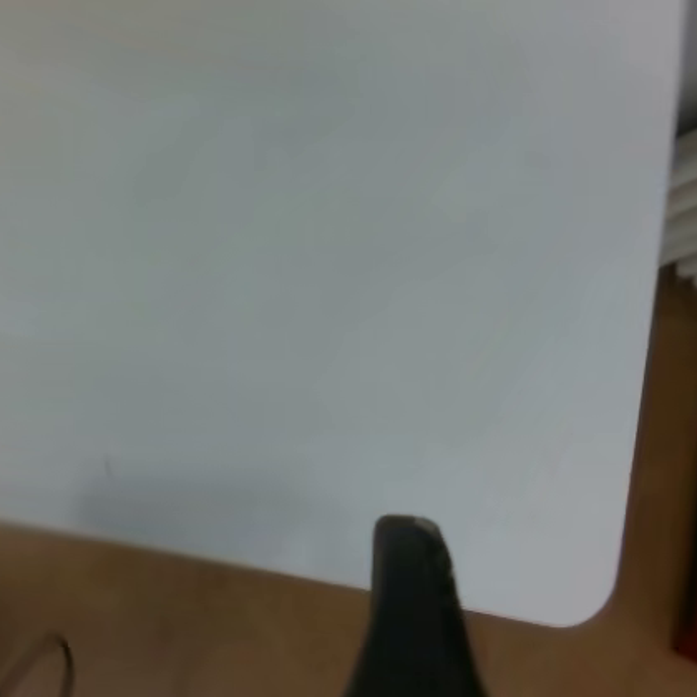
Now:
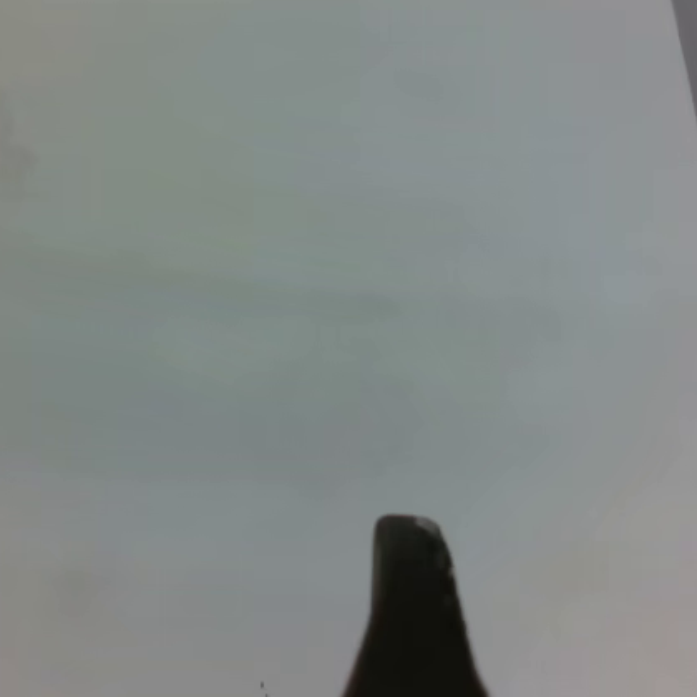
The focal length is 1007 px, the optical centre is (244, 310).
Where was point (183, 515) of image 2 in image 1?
[34, 291]
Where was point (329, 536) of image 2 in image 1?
[184, 329]
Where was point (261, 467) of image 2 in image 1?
[124, 248]
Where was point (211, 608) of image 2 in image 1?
[54, 389]
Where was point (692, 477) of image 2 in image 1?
[555, 305]
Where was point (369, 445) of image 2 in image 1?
[241, 237]
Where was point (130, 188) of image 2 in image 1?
out of view
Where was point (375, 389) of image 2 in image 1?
[259, 176]
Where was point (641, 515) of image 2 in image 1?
[495, 338]
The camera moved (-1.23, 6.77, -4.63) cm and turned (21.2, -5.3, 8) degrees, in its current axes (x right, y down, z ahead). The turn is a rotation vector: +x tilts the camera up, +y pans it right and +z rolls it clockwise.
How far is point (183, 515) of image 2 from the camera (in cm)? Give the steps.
Match in image 1: (34, 291)
Lens distortion: small
With the camera's turn undone = (34, 291) rotated by (-21.2, 5.3, -8) degrees = (146, 701)
Shift in y = 701 - 515 = 186 px
Pixels from centre = 701 - 310 = 391 px
Depth = (focal length × move down - pixels from centre × move ahead) / shift = (1007 × 6.77 - 391 × (-4.63)) / 186 = (6817.39 - (-1810.33)) / 186 = 8627.72 / 186 = 46.4 cm
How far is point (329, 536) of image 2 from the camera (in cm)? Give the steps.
Match in image 1: (184, 329)
Lens distortion: small
With the camera's turn undone = (184, 329) rotated by (-21.2, 5.3, -8) degrees = (308, 724)
Shift in y = 724 - 536 = 188 px
Pixels from centre = 724 - 310 = 414 px
Depth = (focal length × move down - pixels from centre × move ahead) / shift = (1007 × 6.77 - 414 × (-4.63)) / 188 = (6817.39 - (-1916.82)) / 188 = 8734.21 / 188 = 46.5 cm
